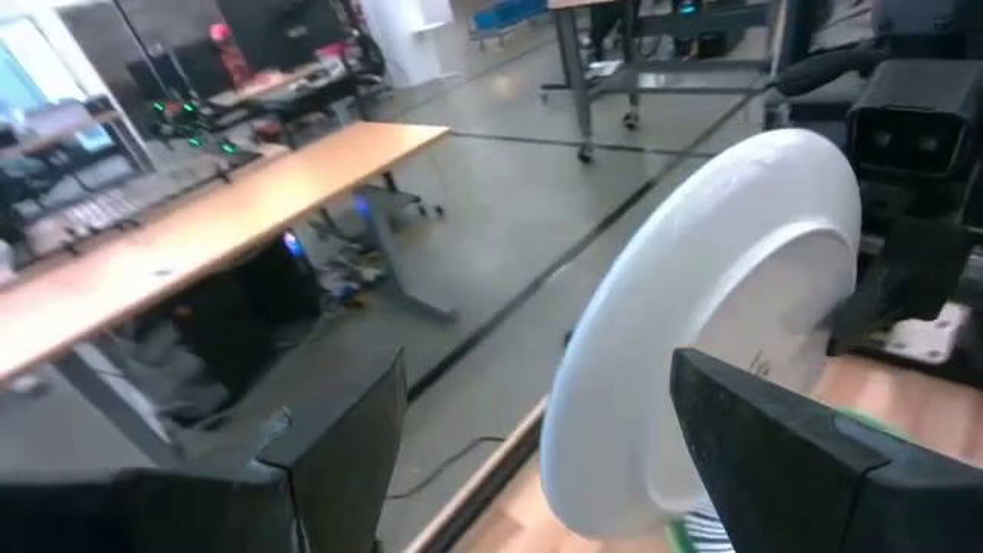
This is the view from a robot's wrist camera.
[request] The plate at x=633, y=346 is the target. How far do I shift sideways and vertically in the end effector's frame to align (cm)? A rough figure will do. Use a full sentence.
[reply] To center the plate at x=633, y=346 on the tool axis, the gripper moves 3 centimetres to the right and 2 centimetres down.
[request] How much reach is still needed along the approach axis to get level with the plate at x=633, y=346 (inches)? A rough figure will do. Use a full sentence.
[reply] The remaining forward travel before the fingers are even with the plate at x=633, y=346 is 2 inches.
